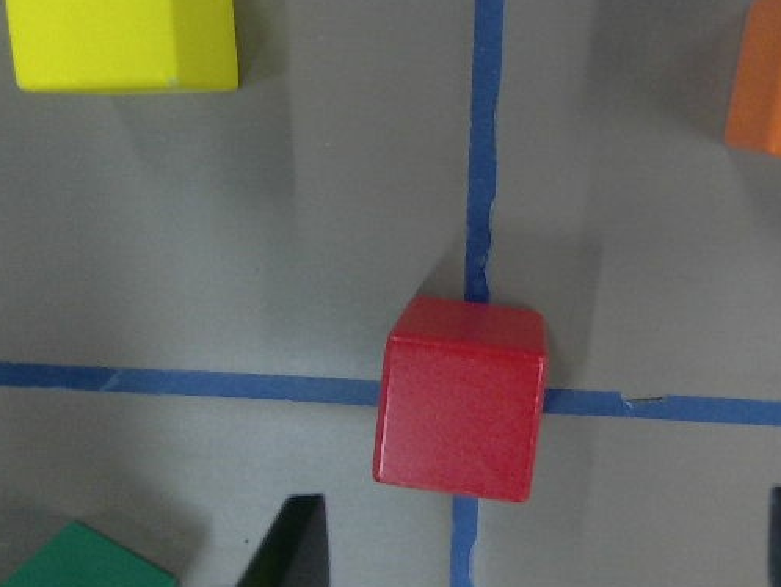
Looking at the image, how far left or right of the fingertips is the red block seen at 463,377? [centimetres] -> left: 2.0
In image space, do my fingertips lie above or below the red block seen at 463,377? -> below
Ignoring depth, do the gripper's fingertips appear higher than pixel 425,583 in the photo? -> yes
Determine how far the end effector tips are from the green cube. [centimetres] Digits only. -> 20.5
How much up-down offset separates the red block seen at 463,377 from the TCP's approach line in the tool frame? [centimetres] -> up: 1.3
